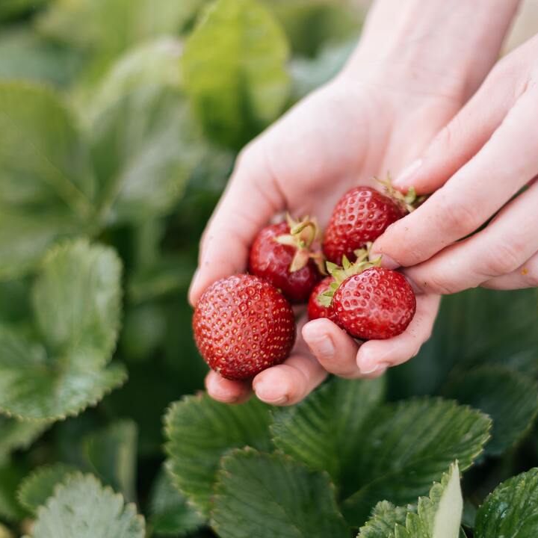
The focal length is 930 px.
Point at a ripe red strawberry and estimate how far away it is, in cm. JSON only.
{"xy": [243, 326], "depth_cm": 29.3}
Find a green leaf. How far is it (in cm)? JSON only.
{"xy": [410, 452], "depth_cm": 30.1}
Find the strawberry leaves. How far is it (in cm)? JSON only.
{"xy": [41, 344], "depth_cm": 37.1}
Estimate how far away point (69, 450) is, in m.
0.378
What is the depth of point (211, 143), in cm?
41.3
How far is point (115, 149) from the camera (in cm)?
40.6
